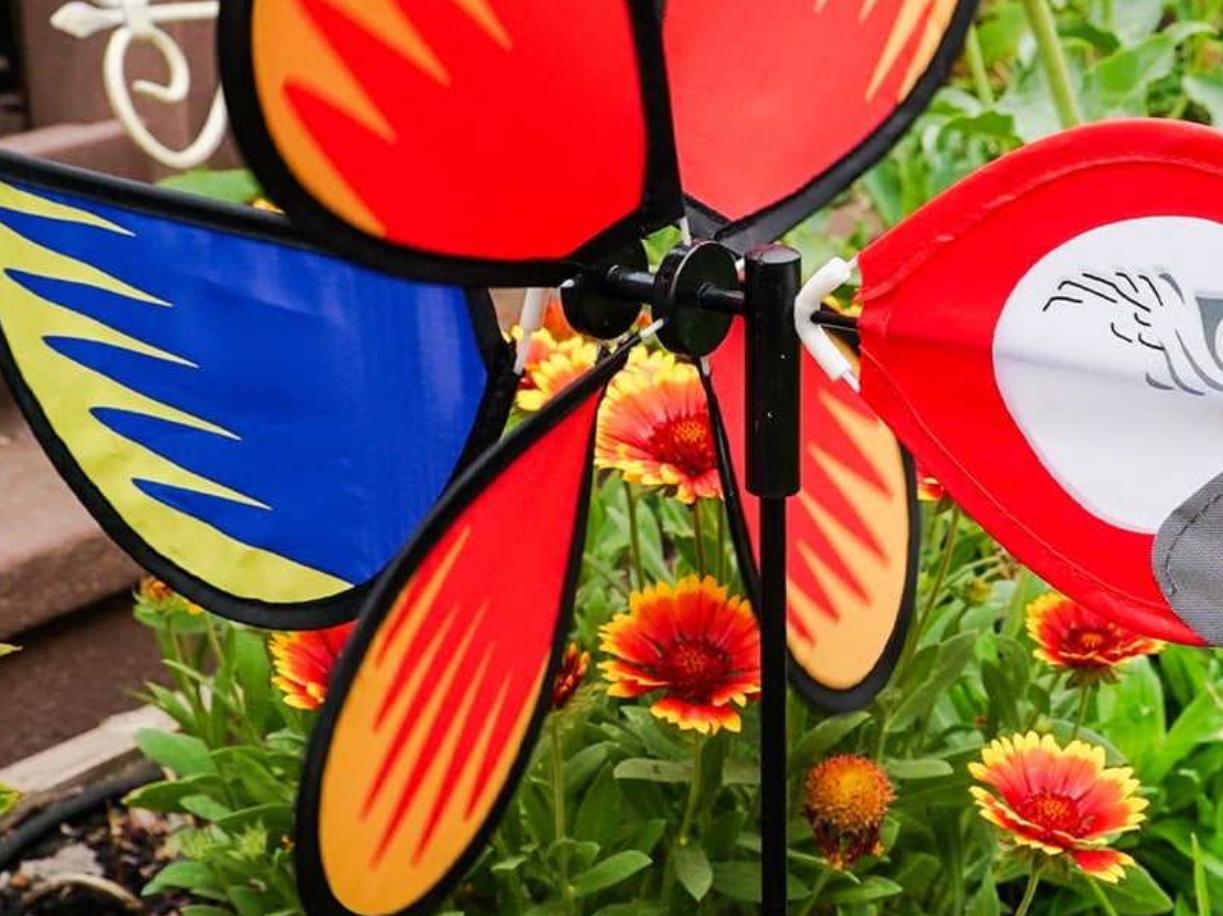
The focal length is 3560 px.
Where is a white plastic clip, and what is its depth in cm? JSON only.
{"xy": [814, 332], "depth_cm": 108.0}
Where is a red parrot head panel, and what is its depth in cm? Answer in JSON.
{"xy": [1188, 393], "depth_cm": 104.9}
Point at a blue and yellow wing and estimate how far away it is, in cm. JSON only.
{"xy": [219, 380], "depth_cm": 106.7}
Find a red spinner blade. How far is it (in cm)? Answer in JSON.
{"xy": [449, 683], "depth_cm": 102.1}
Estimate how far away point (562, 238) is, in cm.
103.0
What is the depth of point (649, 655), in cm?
118.7
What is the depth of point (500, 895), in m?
1.31
